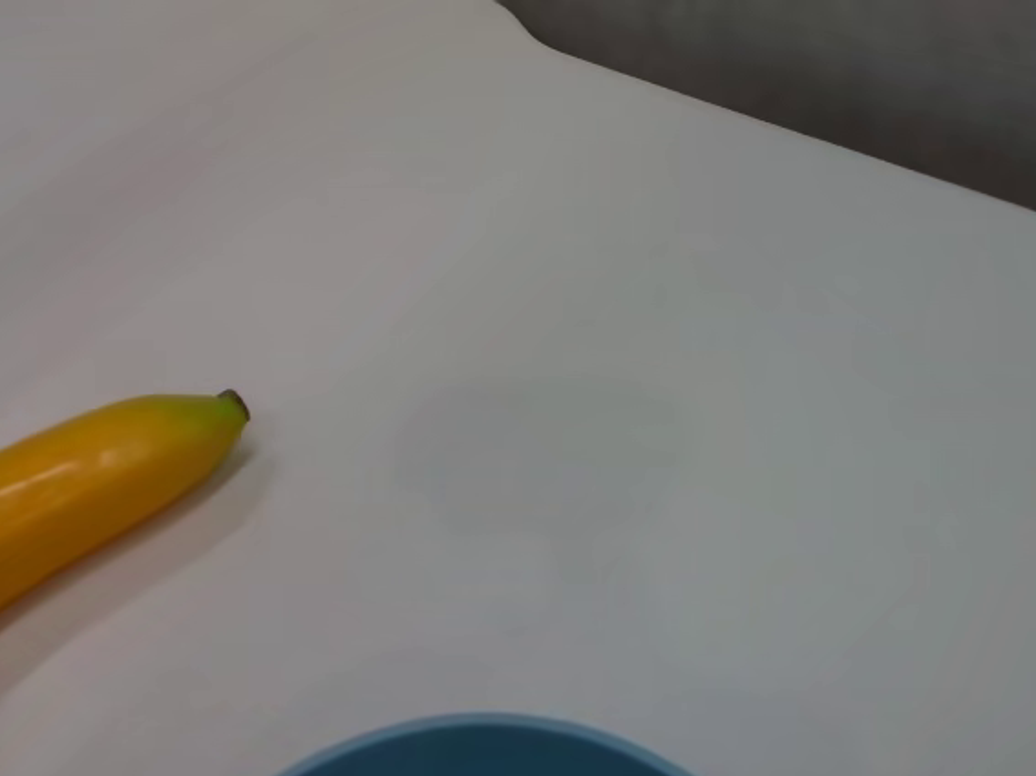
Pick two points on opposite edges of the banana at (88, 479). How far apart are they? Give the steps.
Real size ≈ 3.9 cm
Opposite edges: (55, 426), (123, 534)
Size in the image = √((123 − 55)² + (534 − 426)²) = 128 px
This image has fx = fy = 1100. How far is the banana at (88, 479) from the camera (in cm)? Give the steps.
Distance from the camera = focal length × real size / size in the image = 1100 × 3.9 / 128 = 33.5 cm
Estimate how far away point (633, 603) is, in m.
0.34
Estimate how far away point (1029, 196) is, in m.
0.51
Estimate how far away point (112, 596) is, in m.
0.34
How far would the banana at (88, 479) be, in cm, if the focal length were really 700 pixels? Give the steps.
Distance from the camera = focal length × real size / size in the image = 700 × 3.9 / 128 = 21.3 cm
